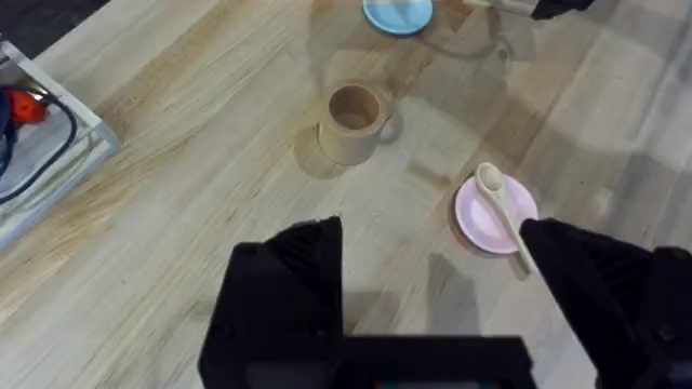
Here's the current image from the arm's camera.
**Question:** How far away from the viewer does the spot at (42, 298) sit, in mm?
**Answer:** 319 mm

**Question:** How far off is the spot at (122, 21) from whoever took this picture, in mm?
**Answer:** 415 mm

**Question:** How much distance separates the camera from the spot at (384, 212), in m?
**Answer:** 0.371 m

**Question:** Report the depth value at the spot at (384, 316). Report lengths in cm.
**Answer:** 33.9 cm

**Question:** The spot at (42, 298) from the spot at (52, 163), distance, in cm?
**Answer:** 11.0 cm

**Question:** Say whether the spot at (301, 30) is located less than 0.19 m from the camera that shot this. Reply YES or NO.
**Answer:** NO

